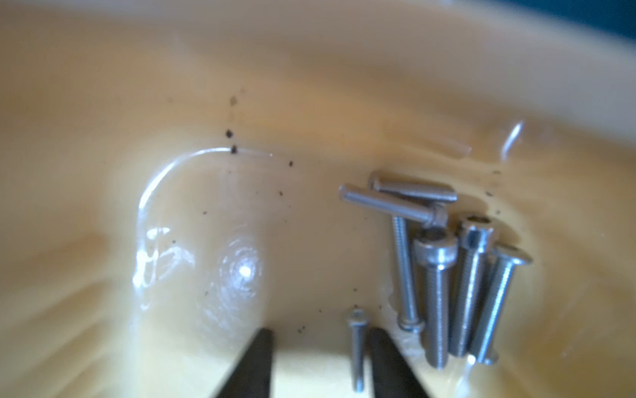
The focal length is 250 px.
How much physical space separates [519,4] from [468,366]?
0.110 m

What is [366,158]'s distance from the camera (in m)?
0.077

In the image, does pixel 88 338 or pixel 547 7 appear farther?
pixel 88 338

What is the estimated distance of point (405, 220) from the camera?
7.8 centimetres

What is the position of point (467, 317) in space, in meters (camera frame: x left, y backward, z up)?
(-0.049, -0.082, -0.036)

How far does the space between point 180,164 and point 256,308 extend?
0.053 metres

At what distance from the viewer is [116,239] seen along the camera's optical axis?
8.4 centimetres

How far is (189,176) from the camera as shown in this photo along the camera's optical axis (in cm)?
8.2

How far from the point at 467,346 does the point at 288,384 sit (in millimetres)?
68

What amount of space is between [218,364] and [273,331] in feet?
0.087

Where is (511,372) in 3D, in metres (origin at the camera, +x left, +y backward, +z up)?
(-0.065, -0.083, -0.054)

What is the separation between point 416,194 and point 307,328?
59 millimetres

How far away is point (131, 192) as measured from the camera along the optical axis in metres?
0.082

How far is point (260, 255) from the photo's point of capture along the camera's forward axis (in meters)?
0.087

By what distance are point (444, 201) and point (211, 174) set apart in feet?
0.239

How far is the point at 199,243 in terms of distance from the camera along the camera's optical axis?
87 millimetres

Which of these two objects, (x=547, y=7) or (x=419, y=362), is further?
(x=419, y=362)

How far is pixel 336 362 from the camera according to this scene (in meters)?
0.095

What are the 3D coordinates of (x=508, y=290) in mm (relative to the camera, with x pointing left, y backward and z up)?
(-59, -77, -27)

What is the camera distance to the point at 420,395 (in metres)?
0.062
